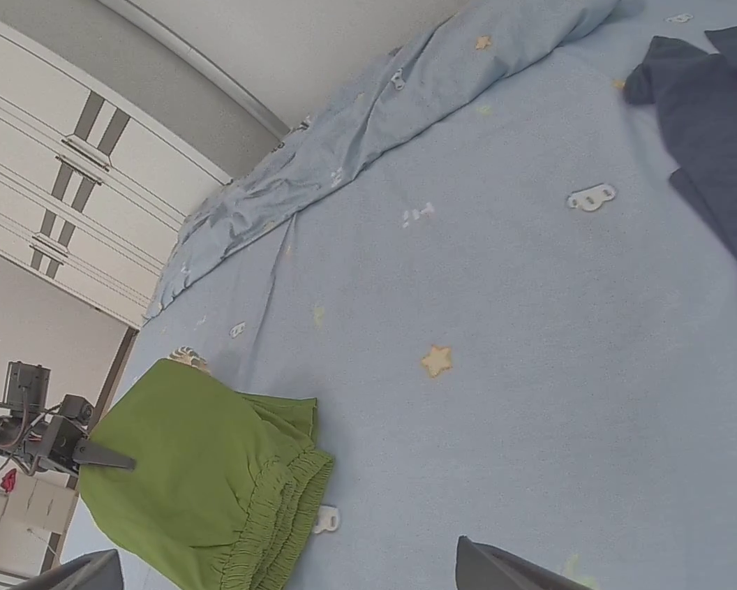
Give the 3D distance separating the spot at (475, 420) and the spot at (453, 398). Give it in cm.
3.2
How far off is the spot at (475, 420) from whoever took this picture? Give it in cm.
30.3
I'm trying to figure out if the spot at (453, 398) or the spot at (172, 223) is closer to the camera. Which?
spot at (453, 398)
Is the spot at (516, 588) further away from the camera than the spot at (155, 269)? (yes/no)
no
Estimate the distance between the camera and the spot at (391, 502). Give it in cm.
29.5
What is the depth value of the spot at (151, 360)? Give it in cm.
96.4
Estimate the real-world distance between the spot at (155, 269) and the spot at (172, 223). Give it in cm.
40.7
